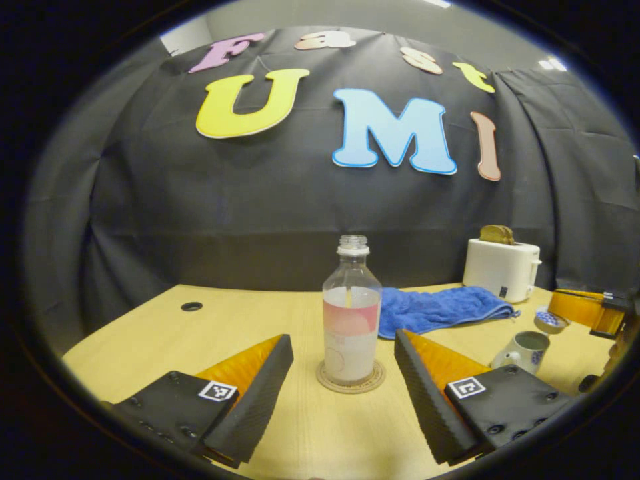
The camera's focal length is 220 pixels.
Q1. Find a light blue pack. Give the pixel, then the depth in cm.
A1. not in this picture

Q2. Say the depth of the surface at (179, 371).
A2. about 20.5 cm

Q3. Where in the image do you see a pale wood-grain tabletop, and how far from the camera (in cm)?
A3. (228, 327), 35.7 cm

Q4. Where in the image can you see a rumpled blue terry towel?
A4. (441, 308)

